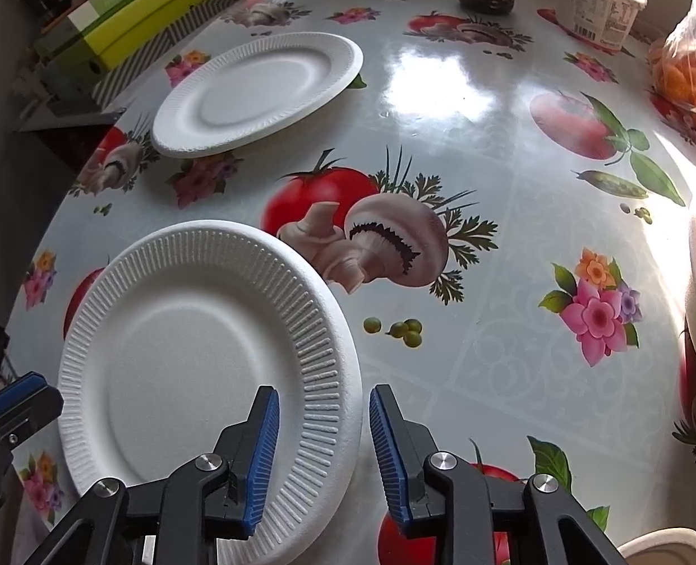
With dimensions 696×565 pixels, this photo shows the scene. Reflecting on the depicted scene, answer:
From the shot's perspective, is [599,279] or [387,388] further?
[599,279]

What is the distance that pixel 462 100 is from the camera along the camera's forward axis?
202mm

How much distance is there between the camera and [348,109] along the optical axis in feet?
0.699

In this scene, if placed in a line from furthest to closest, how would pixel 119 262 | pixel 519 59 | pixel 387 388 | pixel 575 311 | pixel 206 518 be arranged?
pixel 519 59
pixel 119 262
pixel 575 311
pixel 387 388
pixel 206 518

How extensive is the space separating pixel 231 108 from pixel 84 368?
210mm

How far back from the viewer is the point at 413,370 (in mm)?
138

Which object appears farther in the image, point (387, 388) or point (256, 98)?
point (256, 98)

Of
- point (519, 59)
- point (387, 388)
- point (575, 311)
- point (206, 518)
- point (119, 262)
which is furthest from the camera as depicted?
point (519, 59)

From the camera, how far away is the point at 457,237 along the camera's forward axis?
160 millimetres

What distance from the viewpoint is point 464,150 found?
183 mm

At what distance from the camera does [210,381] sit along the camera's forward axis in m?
0.139

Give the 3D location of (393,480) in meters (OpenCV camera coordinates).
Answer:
(0.012, 0.048, 0.074)

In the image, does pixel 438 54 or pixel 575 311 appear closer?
pixel 575 311

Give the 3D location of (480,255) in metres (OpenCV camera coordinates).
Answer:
(0.062, -0.013, 0.154)

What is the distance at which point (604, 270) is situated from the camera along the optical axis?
140 millimetres

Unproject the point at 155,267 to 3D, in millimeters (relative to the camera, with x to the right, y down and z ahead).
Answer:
(-98, -9, 158)

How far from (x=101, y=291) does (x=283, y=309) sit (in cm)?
11.1

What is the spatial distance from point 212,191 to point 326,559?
0.212m

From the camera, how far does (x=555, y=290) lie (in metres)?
0.141

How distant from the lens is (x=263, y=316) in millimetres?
143

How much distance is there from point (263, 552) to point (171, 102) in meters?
0.324

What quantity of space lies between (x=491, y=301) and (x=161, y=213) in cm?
20.5

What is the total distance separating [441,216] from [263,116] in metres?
0.142
